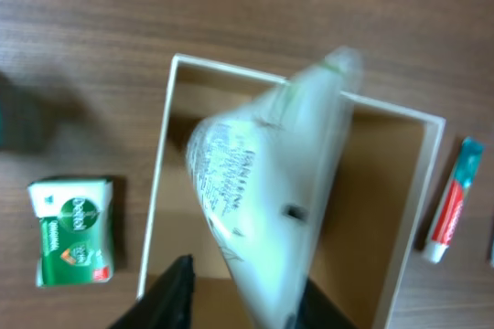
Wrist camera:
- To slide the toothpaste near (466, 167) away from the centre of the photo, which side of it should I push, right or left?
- Left
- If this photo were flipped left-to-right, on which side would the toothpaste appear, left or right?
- Left
